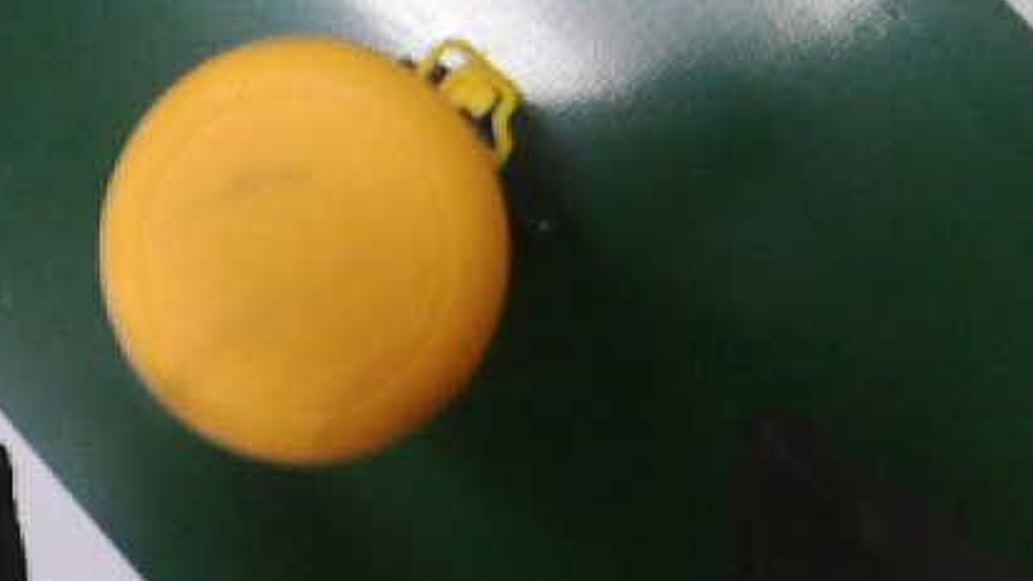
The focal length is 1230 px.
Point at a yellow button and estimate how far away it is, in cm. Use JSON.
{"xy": [308, 243], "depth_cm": 10.9}
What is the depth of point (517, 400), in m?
0.18
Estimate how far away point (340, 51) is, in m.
0.11
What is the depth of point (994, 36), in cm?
16.8
